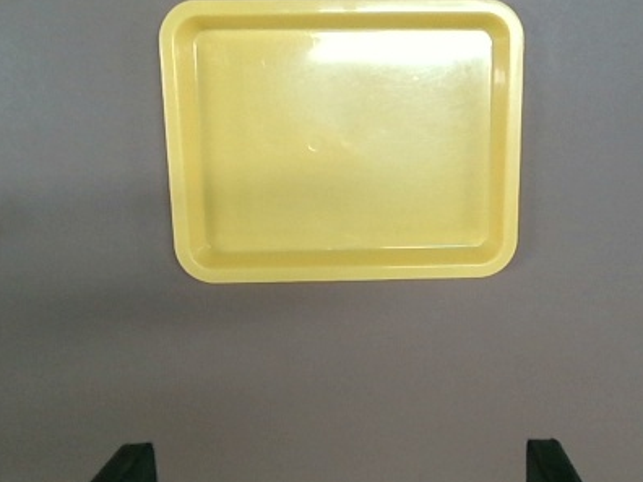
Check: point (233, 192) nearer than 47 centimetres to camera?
no
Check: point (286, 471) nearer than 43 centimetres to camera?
no
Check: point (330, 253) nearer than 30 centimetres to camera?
no
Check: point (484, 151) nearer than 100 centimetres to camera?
yes
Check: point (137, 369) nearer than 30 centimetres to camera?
no
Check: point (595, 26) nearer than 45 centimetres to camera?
no
